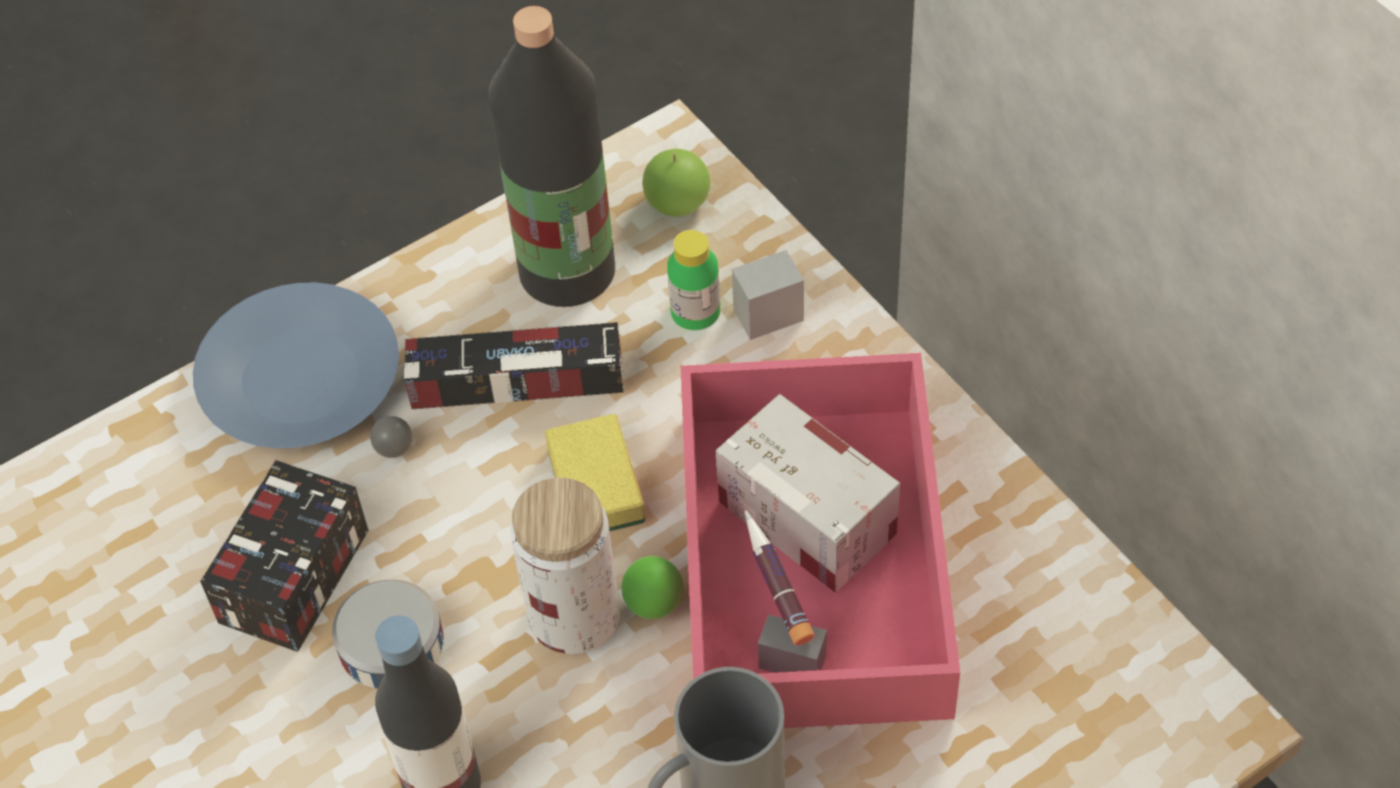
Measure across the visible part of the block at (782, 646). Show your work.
True size ≈ 5.3 cm
Endpoints: (759, 640), (824, 657)
Size in pixels = √((824 − 759)² + (657 − 640)²) = 67 px
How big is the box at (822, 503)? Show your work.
True size ≈ 15.0 cm
Endpoints: (734, 434), (880, 548)
Size in pixels = √((880 − 734)² + (548 − 434)²) = 185 px
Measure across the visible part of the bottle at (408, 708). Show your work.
True size ≈ 5.9 cm
Endpoints: (378, 717), (458, 695)
Size in pixels = √((458 − 378)² + (717 − 695)²) = 83 px
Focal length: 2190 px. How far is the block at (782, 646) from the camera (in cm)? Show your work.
Distance from the camera = focal length × true size ÷ size in pixels = 2190 × 5.3 ÷ 67 = 173.2 cm
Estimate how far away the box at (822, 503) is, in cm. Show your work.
Distance from the camera = focal length × true size ÷ size in pixels = 2190 × 15.0 ÷ 185 = 177.6 cm
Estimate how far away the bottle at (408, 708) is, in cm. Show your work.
Distance from the camera = focal length × true size ÷ size in pixels = 2190 × 5.9 ÷ 83 = 155.7 cm
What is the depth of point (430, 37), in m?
3.169
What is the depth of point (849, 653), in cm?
173.1
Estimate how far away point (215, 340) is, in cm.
191.8
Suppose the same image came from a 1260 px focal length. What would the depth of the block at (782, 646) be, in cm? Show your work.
Distance from the camera = focal length × true size ÷ size in pixels = 1260 × 5.3 ÷ 67 = 99.7 cm
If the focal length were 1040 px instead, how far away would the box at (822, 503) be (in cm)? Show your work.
Distance from the camera = focal length × true size ÷ size in pixels = 1040 × 15.0 ÷ 185 = 84.3 cm
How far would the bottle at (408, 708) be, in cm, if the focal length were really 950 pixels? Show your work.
Distance from the camera = focal length × true size ÷ size in pixels = 950 × 5.9 ÷ 83 = 67.5 cm
